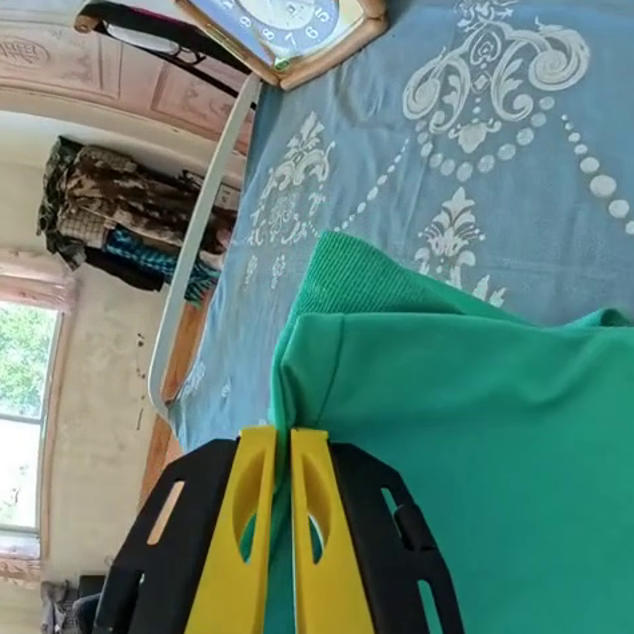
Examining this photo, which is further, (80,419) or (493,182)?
(80,419)

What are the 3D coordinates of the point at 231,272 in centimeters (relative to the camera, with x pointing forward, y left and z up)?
(73.4, 16.4, 9.0)

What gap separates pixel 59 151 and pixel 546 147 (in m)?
2.13

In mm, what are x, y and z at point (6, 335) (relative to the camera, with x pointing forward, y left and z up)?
(2221, 2282, 36)

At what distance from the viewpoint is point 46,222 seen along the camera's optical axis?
64.90 inches

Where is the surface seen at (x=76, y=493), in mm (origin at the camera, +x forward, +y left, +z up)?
(2484, 2051, -1362)

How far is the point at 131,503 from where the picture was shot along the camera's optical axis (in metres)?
2.70

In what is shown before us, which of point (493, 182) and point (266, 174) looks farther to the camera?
point (266, 174)

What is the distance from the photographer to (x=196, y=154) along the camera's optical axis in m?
1.71

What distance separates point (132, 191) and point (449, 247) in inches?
69.83

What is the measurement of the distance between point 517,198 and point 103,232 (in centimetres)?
195.2

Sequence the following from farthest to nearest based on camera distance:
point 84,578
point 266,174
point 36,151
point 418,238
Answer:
point 84,578 > point 36,151 > point 266,174 > point 418,238

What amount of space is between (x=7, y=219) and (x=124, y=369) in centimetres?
140.1

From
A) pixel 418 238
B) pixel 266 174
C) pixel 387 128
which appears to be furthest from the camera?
pixel 266 174

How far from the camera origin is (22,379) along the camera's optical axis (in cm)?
232.3

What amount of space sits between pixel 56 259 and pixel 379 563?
2.79 meters

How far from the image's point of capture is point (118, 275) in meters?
2.19

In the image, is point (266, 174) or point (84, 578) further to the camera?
point (84, 578)

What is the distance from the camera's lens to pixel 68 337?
235.7 cm

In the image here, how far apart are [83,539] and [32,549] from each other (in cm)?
52.7

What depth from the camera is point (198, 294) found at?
7.929 ft

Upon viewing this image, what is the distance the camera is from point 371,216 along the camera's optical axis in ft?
1.36

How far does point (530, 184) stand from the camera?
0.856ft
